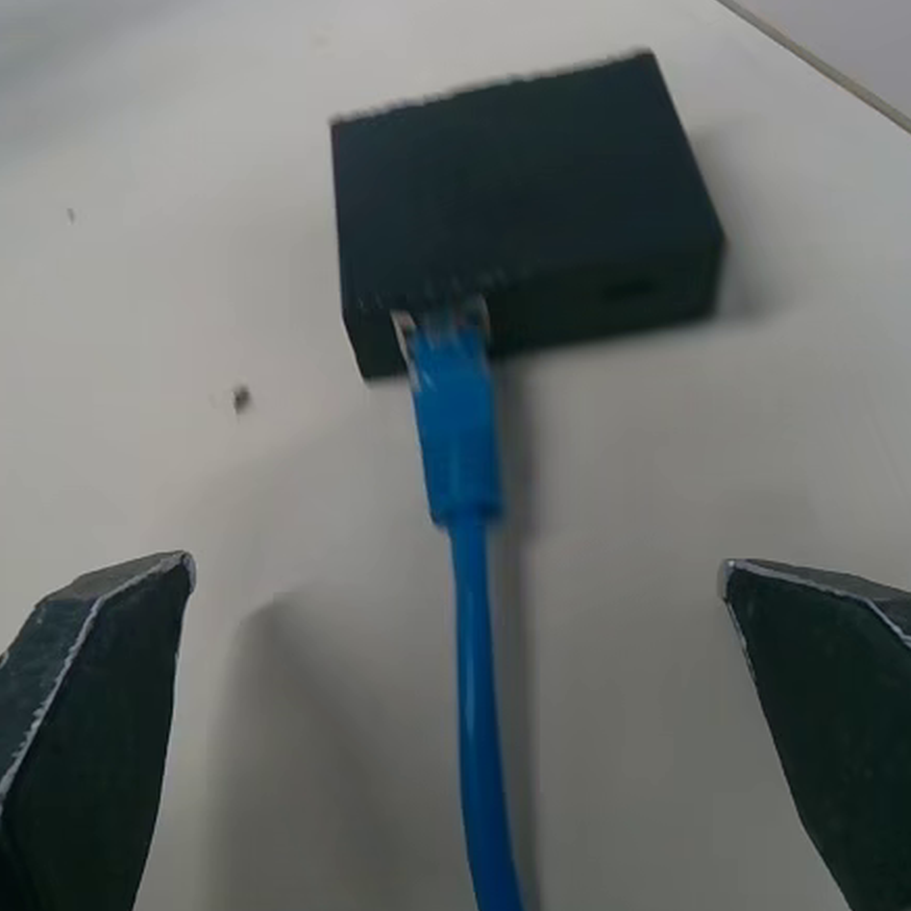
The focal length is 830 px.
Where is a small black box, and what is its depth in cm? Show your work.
Location: (547, 194)
Edge pixels: (341, 254), (702, 178)
Apparent size = √((702 − 341)² + (254 − 178)²) = 369 px
Real size ≈ 5.6 cm
Depth = focal length × real size / apparent size = 830 × 5.6 / 369 = 12.6 cm
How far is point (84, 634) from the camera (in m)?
0.070
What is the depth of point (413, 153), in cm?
13.0
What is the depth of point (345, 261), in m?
0.122
